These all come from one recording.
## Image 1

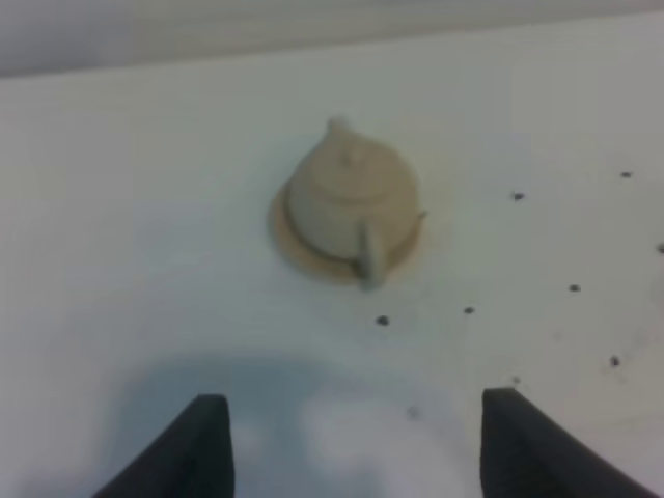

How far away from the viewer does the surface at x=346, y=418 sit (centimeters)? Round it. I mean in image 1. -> 32 cm
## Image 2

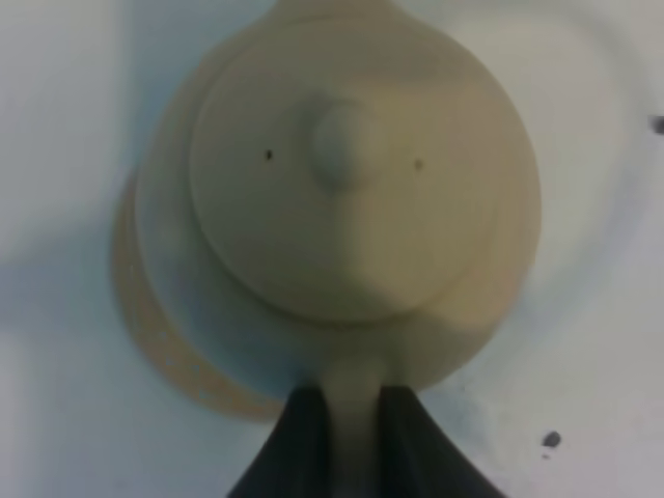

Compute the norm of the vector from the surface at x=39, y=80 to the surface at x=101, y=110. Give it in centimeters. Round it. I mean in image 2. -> 2 cm
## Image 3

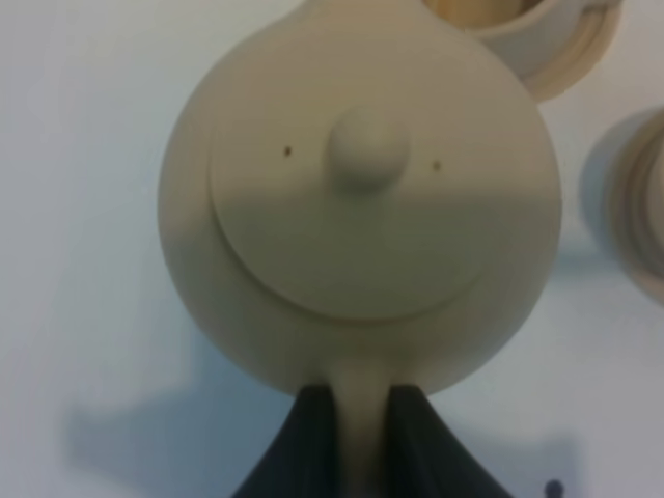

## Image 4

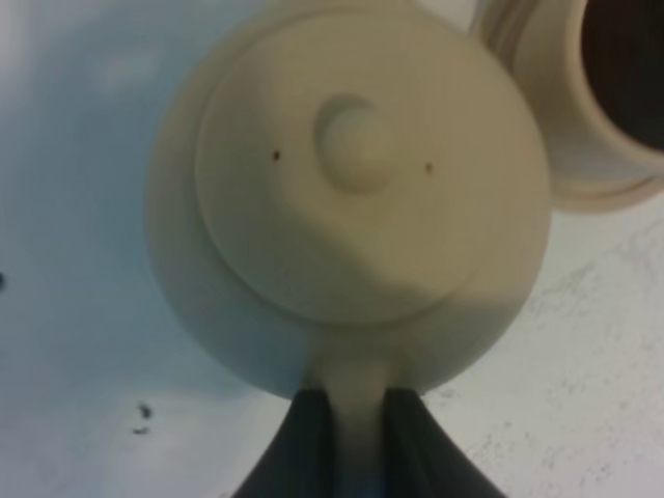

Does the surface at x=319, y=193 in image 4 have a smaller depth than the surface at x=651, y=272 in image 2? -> yes
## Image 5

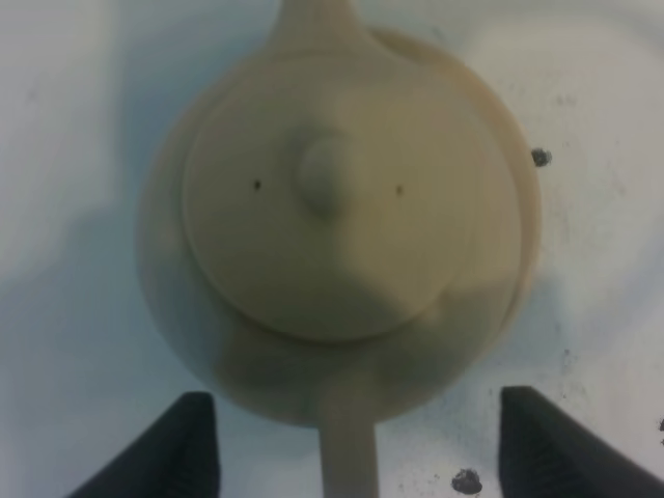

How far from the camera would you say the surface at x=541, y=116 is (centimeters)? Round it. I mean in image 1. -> 48 cm
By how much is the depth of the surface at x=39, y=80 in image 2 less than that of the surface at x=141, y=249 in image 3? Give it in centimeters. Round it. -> 3 cm
